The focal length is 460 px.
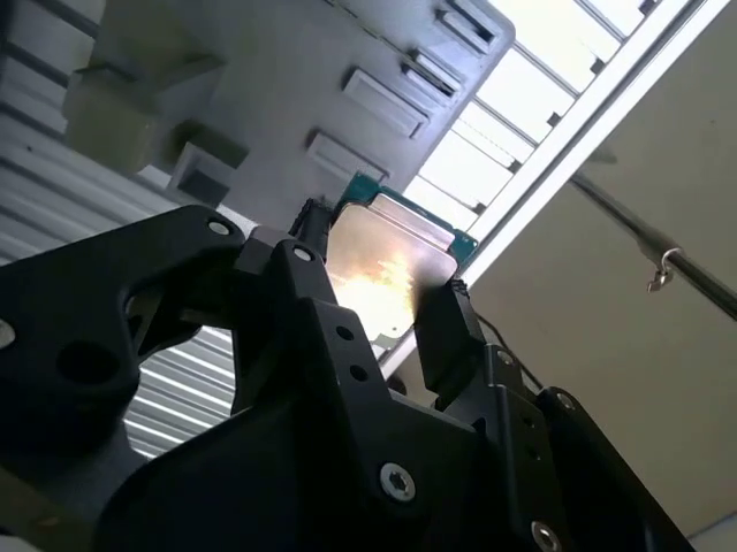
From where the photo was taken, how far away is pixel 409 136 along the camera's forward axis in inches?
11.96

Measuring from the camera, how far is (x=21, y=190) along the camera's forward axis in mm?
334

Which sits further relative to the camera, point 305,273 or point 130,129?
point 130,129

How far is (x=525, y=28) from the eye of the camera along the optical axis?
0.934 feet

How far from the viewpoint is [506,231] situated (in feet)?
1.169

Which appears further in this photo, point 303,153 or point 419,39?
point 303,153

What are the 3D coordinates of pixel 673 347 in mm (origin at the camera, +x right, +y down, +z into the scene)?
(994, 237, 1468)

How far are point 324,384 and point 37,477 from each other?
0.039 m

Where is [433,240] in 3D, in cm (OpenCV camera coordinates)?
(2.0, -1.0, 13.6)

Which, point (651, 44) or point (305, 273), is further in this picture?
point (651, 44)

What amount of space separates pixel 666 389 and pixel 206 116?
1.777 metres

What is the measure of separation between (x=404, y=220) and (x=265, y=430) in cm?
7.9

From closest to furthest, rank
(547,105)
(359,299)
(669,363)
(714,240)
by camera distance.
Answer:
1. (359,299)
2. (547,105)
3. (714,240)
4. (669,363)

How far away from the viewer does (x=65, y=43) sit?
0.933ft

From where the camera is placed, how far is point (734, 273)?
1.362 meters

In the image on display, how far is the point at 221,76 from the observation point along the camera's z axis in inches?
11.44

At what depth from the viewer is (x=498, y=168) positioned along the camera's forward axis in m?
0.332

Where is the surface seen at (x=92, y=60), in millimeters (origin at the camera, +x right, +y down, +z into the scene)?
(-174, -136, 286)

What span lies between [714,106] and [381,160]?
120.2cm

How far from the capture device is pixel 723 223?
127.3 cm

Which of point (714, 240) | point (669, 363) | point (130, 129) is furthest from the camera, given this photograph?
point (669, 363)

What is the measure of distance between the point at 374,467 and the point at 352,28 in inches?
11.02
